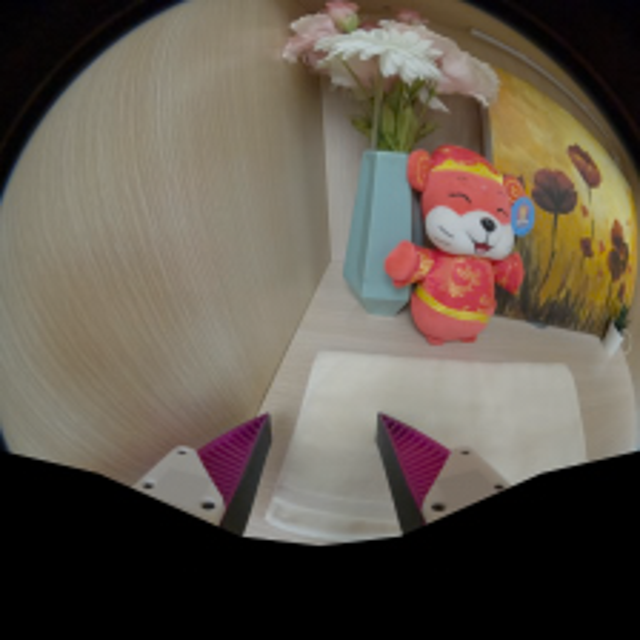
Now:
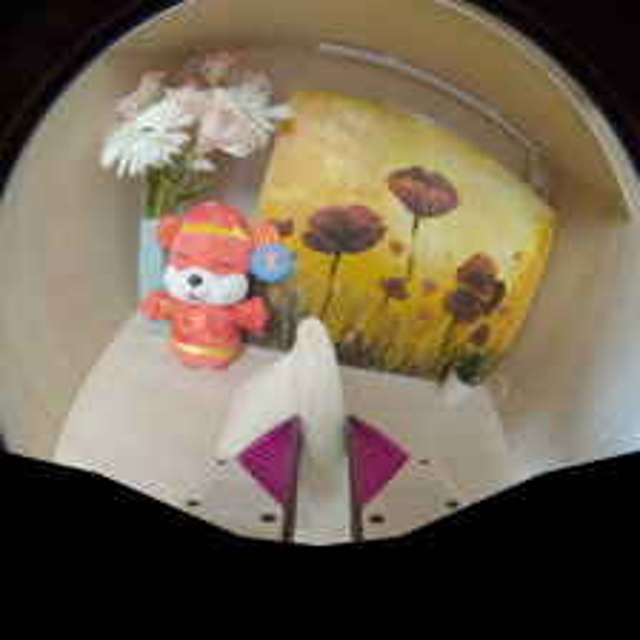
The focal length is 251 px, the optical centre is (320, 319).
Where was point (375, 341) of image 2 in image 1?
[576, 298]
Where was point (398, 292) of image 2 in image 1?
[589, 251]
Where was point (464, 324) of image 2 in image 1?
[615, 281]
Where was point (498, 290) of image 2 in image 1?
[626, 251]
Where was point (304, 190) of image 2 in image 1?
[524, 150]
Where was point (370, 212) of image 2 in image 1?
[566, 178]
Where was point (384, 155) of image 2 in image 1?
[560, 132]
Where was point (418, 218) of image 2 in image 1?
[589, 187]
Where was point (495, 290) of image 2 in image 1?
[625, 251]
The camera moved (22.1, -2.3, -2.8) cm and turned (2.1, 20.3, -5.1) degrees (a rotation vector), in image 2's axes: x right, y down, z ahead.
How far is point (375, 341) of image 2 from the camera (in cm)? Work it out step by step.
Same point in image 1: (576, 298)
Lens distortion: too large to triangulate
Depth by eye ≈ 38.0 cm
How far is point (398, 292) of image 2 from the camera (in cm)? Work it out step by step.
Same point in image 1: (589, 251)
Lens distortion: too large to triangulate
Depth by eye ≈ 34.3 cm
